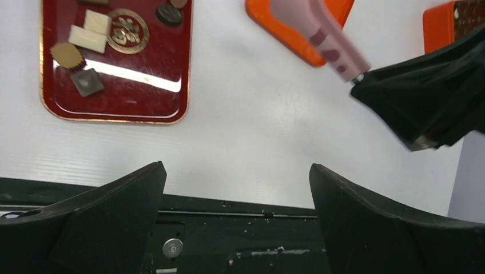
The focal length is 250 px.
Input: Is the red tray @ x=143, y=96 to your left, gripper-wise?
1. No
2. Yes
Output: 2. Yes
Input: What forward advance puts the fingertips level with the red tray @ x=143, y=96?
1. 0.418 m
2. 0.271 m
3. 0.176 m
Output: 3. 0.176 m
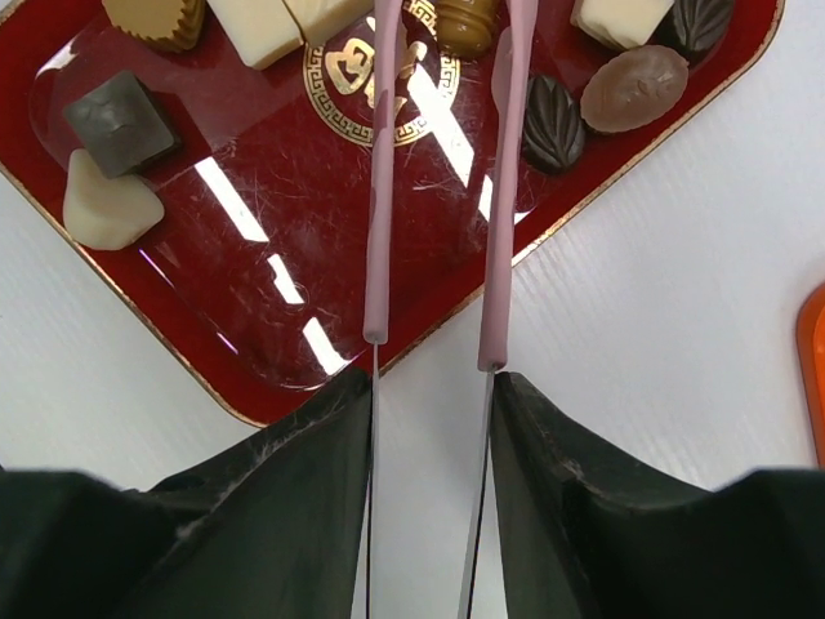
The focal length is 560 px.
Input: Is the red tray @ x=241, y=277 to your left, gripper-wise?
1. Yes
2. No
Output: 1. Yes
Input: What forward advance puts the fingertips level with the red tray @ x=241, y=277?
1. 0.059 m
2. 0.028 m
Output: 1. 0.059 m
